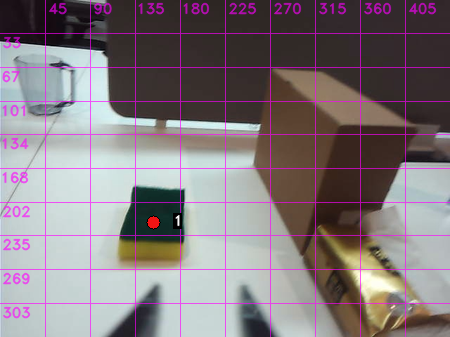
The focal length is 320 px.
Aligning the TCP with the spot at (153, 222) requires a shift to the left.
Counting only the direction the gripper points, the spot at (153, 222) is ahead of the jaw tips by 231 mm.
